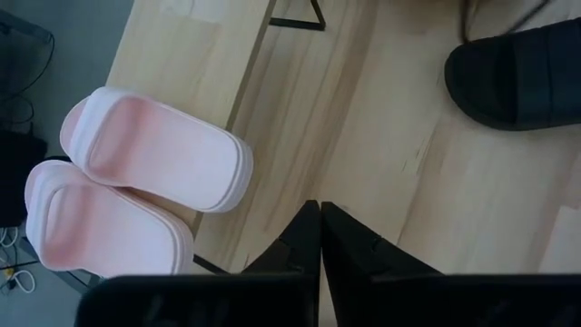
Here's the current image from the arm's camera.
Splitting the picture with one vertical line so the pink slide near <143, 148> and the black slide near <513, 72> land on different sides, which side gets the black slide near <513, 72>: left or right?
right
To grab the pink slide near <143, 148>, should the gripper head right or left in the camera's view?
left
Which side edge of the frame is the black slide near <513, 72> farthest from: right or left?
left
